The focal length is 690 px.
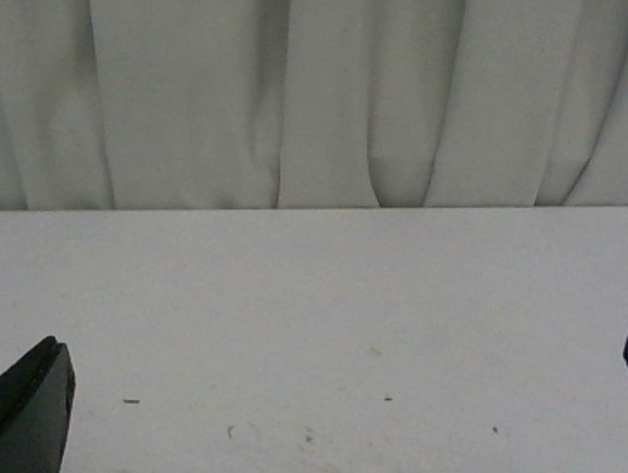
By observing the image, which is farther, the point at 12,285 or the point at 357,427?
the point at 12,285

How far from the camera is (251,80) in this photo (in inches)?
20.58

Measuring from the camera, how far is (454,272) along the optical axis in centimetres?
54.5

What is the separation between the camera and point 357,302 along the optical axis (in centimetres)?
51.3

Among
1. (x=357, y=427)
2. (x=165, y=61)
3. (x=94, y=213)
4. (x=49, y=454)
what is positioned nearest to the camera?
(x=49, y=454)

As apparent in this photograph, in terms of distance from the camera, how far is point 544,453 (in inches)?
16.04

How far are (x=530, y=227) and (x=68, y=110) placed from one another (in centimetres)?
39.7

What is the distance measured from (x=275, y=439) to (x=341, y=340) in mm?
95

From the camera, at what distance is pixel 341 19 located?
1.584 feet

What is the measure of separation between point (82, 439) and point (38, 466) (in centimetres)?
34.1

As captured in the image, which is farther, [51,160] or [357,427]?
[51,160]

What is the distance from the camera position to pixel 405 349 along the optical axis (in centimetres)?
47.4

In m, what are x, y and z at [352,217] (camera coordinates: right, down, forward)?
(0.032, -0.017, 0.605)

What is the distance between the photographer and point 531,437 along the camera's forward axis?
0.416 meters

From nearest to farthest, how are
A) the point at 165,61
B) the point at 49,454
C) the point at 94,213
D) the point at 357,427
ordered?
the point at 49,454 → the point at 357,427 → the point at 165,61 → the point at 94,213

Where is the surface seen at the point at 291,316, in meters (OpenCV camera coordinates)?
(-0.017, 0.056, 0.498)

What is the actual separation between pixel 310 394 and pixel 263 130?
22.2 cm

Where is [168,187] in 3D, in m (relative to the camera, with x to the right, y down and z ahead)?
(-0.125, -0.042, 0.584)

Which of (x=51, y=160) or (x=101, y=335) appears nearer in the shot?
(x=101, y=335)

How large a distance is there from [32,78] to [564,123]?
1.382 feet

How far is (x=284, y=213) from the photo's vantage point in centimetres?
60.7

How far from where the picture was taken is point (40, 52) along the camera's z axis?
499 mm

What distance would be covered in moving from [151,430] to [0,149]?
29.3cm
